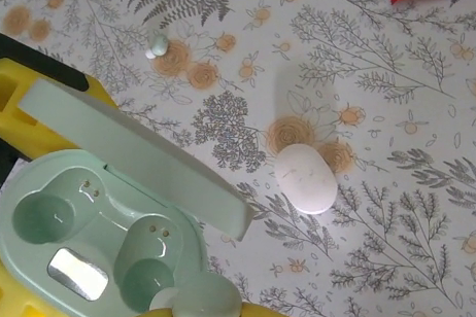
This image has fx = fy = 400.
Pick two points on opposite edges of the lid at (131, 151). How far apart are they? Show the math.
Real span ≈ 5.5 cm
Endpoints: (28, 88), (249, 224)
Span in the image = √((249 − 28)² + (224 − 88)²) = 259 px
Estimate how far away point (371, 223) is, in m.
0.32
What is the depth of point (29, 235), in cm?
10.6
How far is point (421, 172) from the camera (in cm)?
32.0
